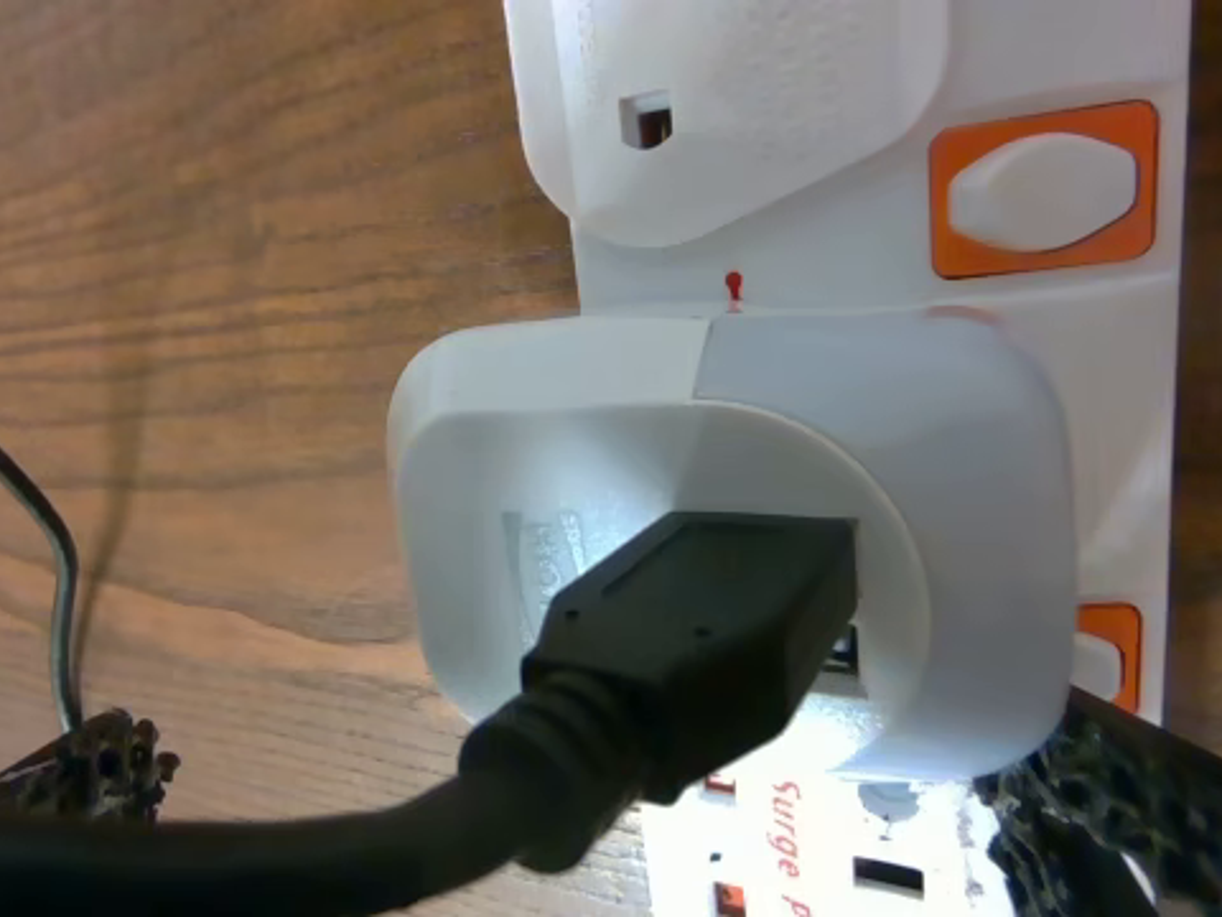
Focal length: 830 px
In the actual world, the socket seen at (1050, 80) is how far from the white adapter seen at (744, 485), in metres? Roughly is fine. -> Roughly 0.05 m in a straight line.
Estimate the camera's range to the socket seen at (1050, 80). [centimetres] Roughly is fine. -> I'd say 8 cm.
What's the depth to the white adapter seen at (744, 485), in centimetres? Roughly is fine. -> I'd say 7 cm.
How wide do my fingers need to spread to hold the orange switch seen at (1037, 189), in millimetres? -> Around 15 mm across.
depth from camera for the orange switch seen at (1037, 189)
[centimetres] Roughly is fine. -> Around 8 cm.
